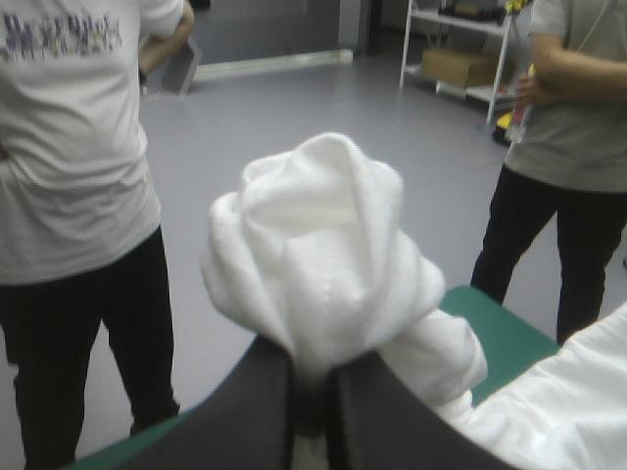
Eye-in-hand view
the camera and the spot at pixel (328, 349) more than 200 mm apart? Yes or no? no
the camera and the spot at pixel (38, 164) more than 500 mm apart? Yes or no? yes
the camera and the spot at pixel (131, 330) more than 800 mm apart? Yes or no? yes
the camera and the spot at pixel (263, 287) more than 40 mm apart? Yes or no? yes
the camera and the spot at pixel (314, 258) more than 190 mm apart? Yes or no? no
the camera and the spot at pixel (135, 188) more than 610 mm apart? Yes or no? yes
